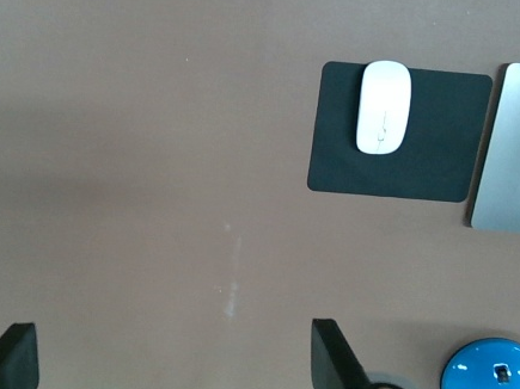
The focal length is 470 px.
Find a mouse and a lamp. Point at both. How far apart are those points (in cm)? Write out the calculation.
Mouse: at (384, 105), depth ~ 54.1 cm
Lamp: at (491, 376), depth ~ 63.4 cm
Difference across the image ~ 41.0 cm
Depth difference = 63.4 - 54.1 = 9.3 cm
Straight-line distance = sqrt(difference across the image**2 + depth difference**2) = sqrt(41.0**2 + 9.3**2) = 42.0 cm
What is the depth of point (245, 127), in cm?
57.2
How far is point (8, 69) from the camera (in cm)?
55.8
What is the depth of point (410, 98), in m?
0.56
